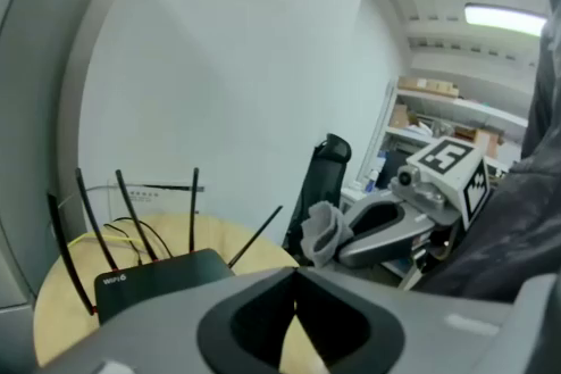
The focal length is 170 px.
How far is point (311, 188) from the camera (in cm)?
105.6
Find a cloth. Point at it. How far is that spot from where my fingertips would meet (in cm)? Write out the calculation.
Where the fingertips would meet: pixel (304, 268), depth ≈ 11.0 cm
Cloth: pixel (324, 231), depth ≈ 14.3 cm
Forward = object depth − fingertip depth = 14.3 − 11.0 = 3.3 cm
Right of the fingertips ≈ 1.9 cm
Down from the fingertips ≈ -1.7 cm
Distance = √(forward² + right² + down²) = √(3.3² + 1.9² + (-1.7)²) = 4.2 cm
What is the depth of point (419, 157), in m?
0.177
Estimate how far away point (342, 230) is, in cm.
14.9
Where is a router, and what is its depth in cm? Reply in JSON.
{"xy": [159, 281], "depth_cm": 22.8}
